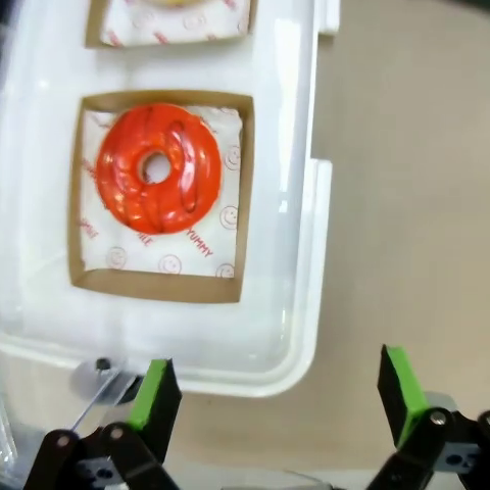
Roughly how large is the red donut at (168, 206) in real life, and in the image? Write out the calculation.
Real span ≈ 9.0 cm
Edge pixels: (158, 103), (158, 233)
Span in pixels = 233 - 103 = 130 px
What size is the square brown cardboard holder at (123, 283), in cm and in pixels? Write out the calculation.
Real span ≈ 14.8 cm
Edge pixels: (151, 298), (168, 90)
Span in pixels = sqrt((168 - 151)^2 + (298 - 90)^2) = 209 px
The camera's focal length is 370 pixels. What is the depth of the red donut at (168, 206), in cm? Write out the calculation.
Distance = focal length * real span / span in pixels = 370 * 9.0 / 130 = 25.6 cm
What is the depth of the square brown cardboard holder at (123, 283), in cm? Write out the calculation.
Distance = focal length * real span / span in pixels = 370 * 14.8 / 209 = 26.2 cm
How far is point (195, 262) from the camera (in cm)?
28.3
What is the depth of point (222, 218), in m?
0.275
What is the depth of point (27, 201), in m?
0.286
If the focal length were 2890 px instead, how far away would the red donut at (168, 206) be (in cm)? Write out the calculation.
Distance = focal length * real span / span in pixels = 2890 * 9.0 / 130 = 200.1 cm
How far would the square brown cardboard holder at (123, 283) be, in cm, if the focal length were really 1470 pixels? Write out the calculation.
Distance = focal length * real span / span in pixels = 1470 * 14.8 / 209 = 104.1 cm
